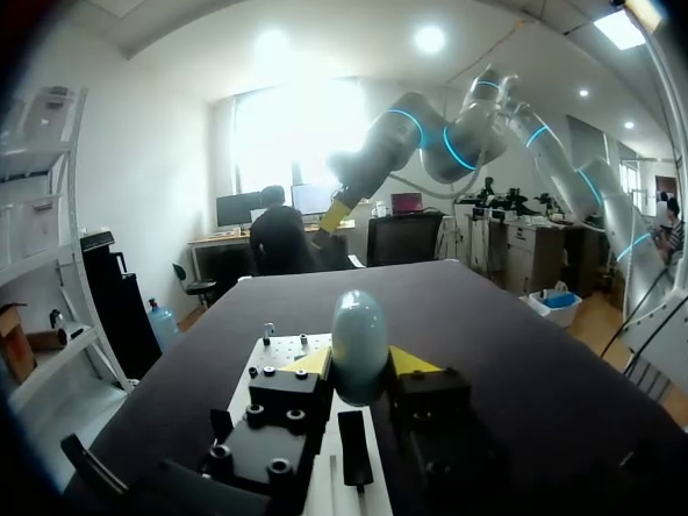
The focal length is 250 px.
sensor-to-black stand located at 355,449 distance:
0.5 feet.
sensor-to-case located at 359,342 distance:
0.3 feet.
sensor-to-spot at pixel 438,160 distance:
1.3 feet.
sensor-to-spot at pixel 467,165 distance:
1.2 feet.
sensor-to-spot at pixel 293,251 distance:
5.5 feet.
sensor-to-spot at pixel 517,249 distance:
4.9 feet.
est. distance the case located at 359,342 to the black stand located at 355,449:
0.4 feet.
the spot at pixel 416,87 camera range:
8.1 feet.
